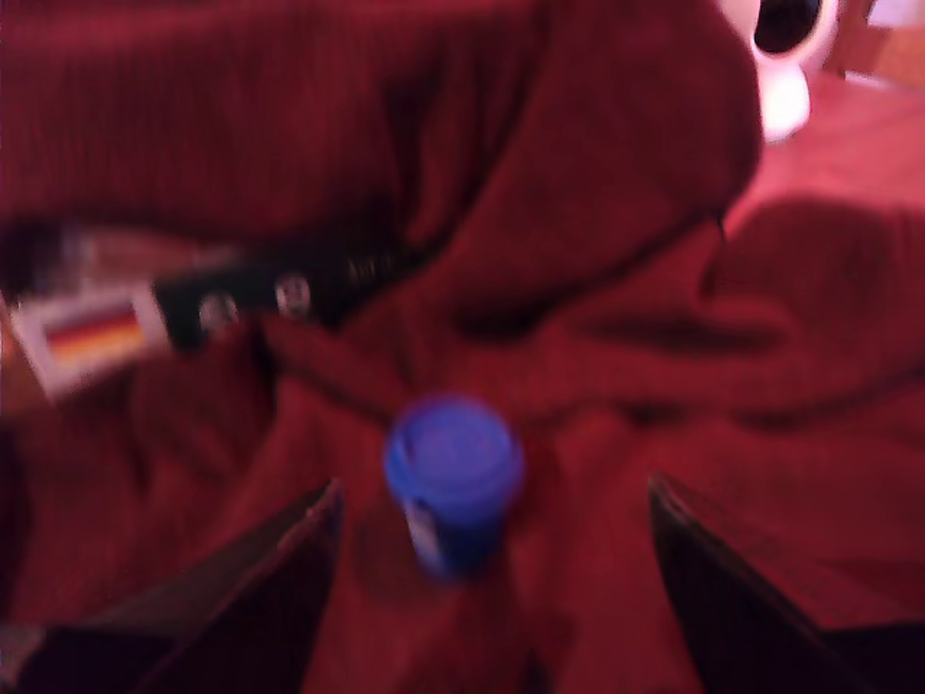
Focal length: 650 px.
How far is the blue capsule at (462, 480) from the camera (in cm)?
16.6
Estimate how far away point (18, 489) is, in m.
0.199
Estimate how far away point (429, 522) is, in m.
0.163
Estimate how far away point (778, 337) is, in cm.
24.1
